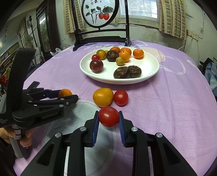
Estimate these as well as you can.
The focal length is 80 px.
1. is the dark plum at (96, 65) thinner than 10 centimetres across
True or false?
true
